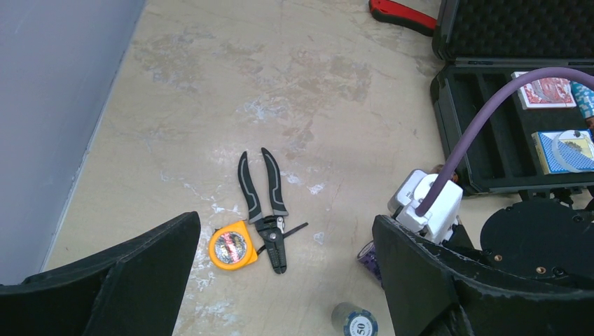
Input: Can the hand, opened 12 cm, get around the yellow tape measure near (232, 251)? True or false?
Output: True.
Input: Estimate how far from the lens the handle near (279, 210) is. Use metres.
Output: 0.42
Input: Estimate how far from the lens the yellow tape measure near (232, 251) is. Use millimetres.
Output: 387
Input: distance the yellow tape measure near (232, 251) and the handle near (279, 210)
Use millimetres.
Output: 83
